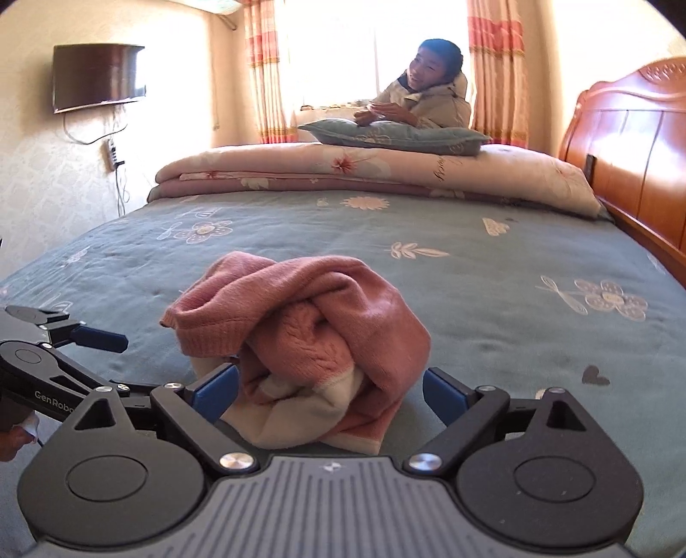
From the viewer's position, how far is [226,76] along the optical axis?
2.312 m

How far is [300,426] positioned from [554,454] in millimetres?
192

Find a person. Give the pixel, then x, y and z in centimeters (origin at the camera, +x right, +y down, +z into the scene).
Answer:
(425, 99), at (35.6, -75.9, 103.3)

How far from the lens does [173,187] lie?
1333 mm

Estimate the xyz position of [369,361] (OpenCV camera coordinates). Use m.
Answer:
(0.026, 0.048, 0.229)

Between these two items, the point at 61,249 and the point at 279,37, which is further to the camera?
the point at 279,37

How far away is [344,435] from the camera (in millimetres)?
252

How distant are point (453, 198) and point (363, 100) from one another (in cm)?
190.6

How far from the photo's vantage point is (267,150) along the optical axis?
1.157 metres

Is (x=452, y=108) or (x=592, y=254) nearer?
(x=592, y=254)

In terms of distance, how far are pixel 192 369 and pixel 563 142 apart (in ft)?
6.238

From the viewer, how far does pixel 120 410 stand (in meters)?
0.067

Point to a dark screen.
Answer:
[99, 77]

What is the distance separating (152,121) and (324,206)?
1.768m

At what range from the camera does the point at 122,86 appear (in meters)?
1.332

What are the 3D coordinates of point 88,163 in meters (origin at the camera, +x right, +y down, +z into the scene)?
(-1.452, -0.786, 1.363)

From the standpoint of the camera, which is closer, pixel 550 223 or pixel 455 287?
pixel 455 287

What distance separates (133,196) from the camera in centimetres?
174.2

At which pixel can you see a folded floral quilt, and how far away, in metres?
(365,172), 1.028 metres

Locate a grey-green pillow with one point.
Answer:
[395,135]

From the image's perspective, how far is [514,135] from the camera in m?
1.867

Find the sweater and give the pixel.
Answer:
(309, 331)
